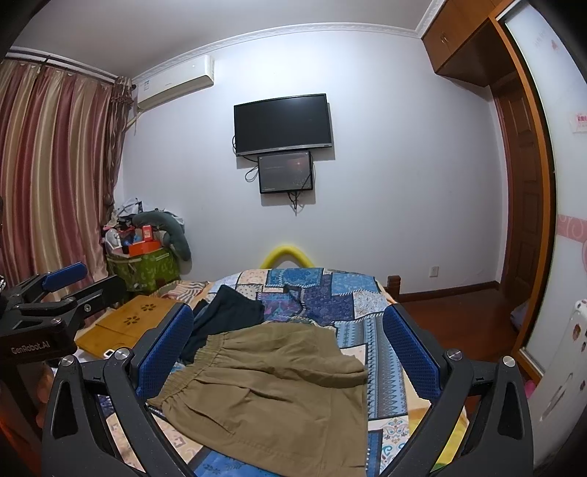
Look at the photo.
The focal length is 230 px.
(1) For the spot at pixel (x=390, y=329) and the spot at pixel (x=137, y=357), which is farther from the camera?
Solution: the spot at pixel (x=390, y=329)
(2) Figure out whether the spot at pixel (x=392, y=394) or the spot at pixel (x=224, y=96) is nearer the camera.
Solution: the spot at pixel (x=392, y=394)
(3) Which object lies further away from the lens, the spot at pixel (x=292, y=95) or the spot at pixel (x=174, y=149)?
Solution: the spot at pixel (x=174, y=149)
(4) Please report the distance between the lens and the spot at pixel (x=386, y=117).
Solution: 1.46 m
